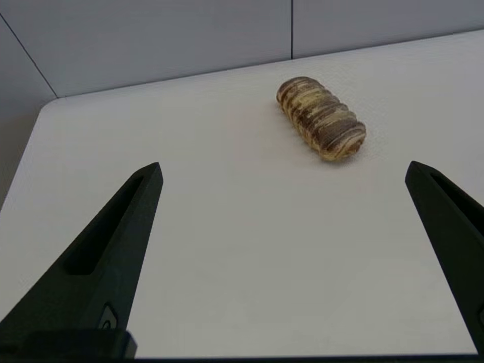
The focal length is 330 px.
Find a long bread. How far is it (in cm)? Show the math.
Position in the image: (321, 118)
Endpoints: (301, 136), (338, 99)
Size in the image = √((338 - 301)² + (136 - 99)²) = 52 px
Physical size ≈ 6.7 cm
Distance from the camera = focal length · physical size / size in the image = 330 · 6.7 / 52 = 42.5 cm
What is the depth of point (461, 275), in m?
0.091
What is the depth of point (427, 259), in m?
0.327
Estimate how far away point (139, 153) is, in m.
0.447
